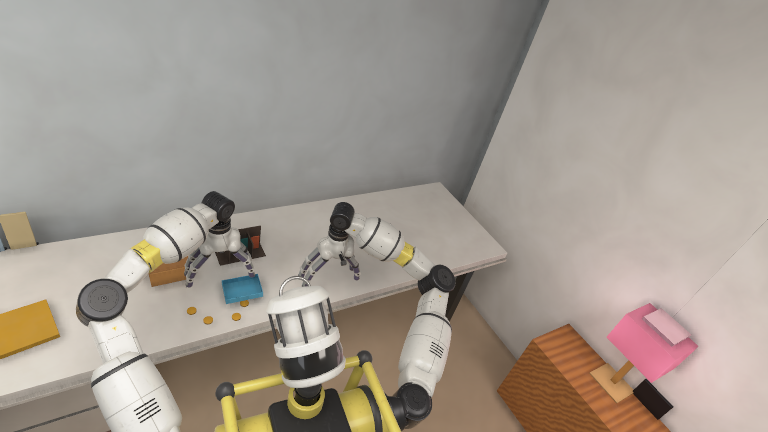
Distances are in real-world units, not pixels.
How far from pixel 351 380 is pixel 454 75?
1958 mm

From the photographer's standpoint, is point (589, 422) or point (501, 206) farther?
point (501, 206)

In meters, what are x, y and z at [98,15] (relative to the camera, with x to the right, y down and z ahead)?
(-1.067, -0.749, 1.702)

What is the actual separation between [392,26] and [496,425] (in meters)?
2.283

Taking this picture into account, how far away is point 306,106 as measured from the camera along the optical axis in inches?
94.31

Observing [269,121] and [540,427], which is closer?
[269,121]

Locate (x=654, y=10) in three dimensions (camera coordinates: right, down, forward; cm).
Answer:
(116.3, -88.4, 195.8)

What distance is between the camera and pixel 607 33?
7.052ft

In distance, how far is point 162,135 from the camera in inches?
83.31

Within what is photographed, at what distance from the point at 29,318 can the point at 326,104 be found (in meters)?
1.599

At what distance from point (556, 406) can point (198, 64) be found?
242.2 centimetres

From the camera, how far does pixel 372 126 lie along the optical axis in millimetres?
2706

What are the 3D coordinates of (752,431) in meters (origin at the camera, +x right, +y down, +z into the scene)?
(1.535, 0.898, 1.897)

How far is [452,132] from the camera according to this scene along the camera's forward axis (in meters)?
3.088

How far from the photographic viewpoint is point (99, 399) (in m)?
1.171

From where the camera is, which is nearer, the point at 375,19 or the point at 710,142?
the point at 710,142

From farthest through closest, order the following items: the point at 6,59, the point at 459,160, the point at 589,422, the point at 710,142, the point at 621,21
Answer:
the point at 459,160, the point at 589,422, the point at 621,21, the point at 710,142, the point at 6,59

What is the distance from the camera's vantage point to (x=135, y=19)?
5.800 ft

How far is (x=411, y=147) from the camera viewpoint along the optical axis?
9.796ft

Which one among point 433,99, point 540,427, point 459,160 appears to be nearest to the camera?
point 540,427

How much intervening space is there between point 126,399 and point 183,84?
137.2 centimetres

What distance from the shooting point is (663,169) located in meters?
2.032

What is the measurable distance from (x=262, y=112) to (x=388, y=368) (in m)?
1.649
